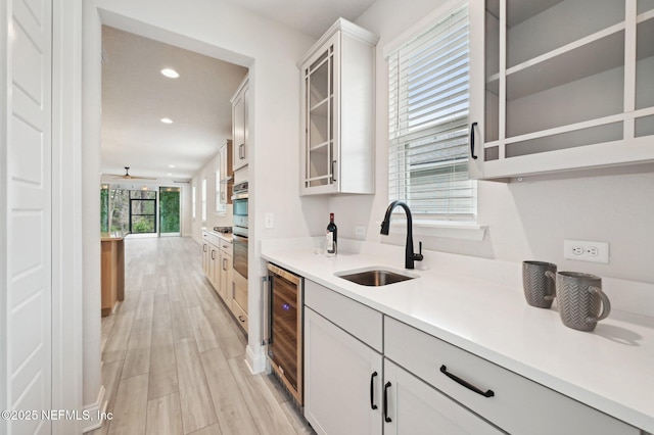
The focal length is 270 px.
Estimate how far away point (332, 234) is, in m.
1.963
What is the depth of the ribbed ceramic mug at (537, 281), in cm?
93.6
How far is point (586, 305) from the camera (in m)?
0.754
